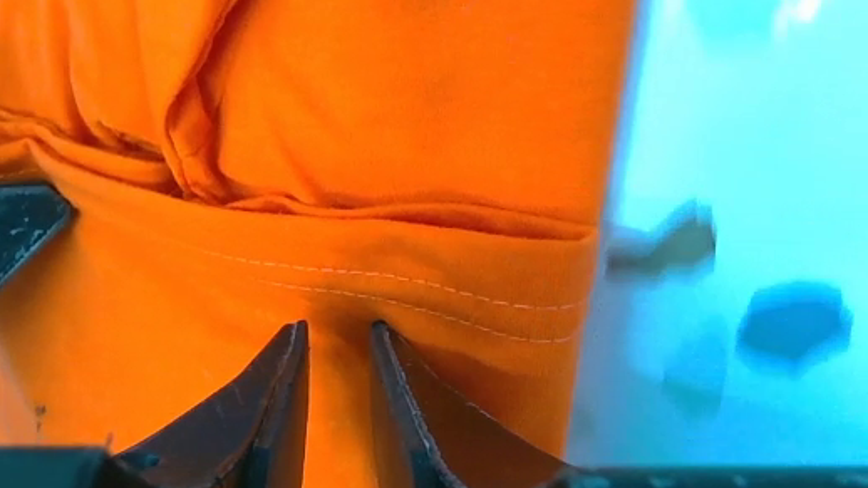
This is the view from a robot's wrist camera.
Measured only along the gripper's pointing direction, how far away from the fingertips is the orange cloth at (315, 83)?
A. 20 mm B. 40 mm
B
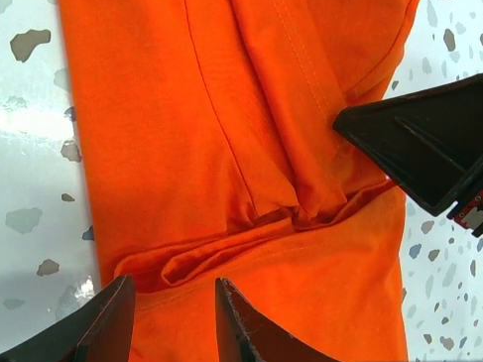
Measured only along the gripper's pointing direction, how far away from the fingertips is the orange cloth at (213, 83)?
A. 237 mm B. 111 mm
B
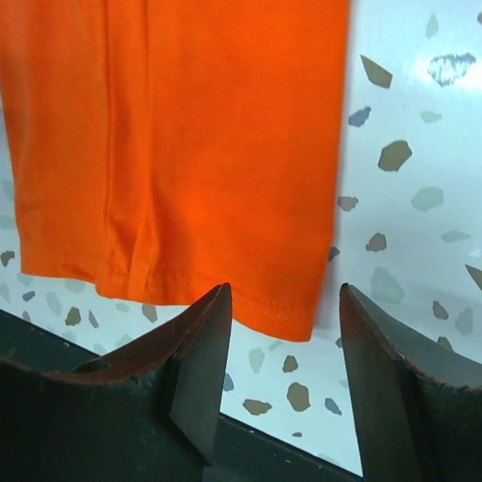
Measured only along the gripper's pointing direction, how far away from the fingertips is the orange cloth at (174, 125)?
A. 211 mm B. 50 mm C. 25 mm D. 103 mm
D
